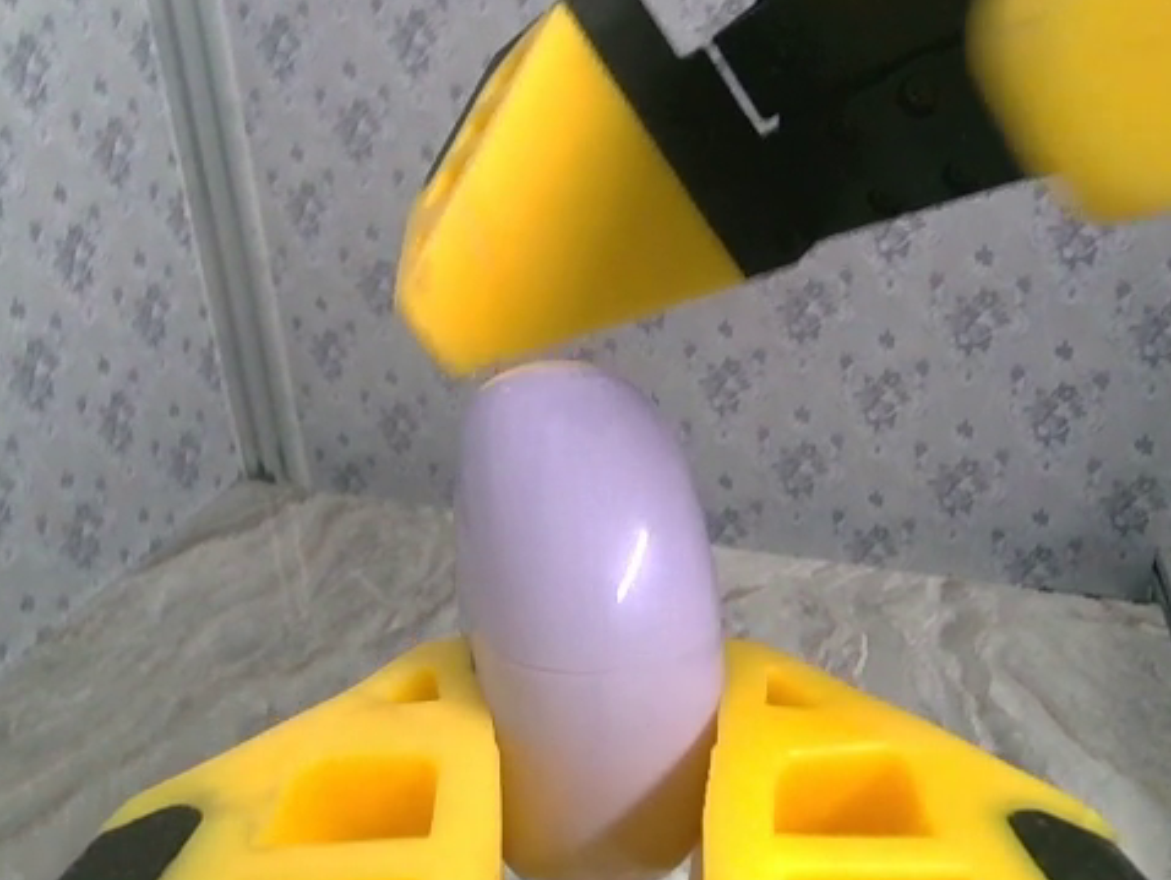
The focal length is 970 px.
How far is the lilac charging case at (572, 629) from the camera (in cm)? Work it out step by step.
Real size ≈ 2.0 cm
Edge pixels: (472, 648), (718, 603)
Apparent size = √((718 − 472)² + (648 − 603)²) = 250 px
Depth = focal length × real size / apparent size = 970 × 2.0 / 250 = 7.8 cm
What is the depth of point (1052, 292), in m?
0.635
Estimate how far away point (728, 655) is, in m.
0.083
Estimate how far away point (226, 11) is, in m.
0.747
